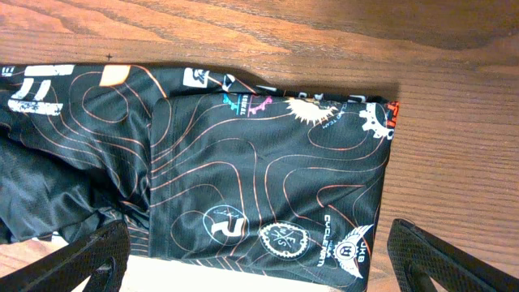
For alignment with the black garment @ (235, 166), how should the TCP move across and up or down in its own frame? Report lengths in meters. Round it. 0.02 meters to the left, then 0.03 meters down
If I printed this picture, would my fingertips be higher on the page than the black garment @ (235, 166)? no
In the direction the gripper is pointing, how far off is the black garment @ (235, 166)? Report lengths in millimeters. 116 millimeters
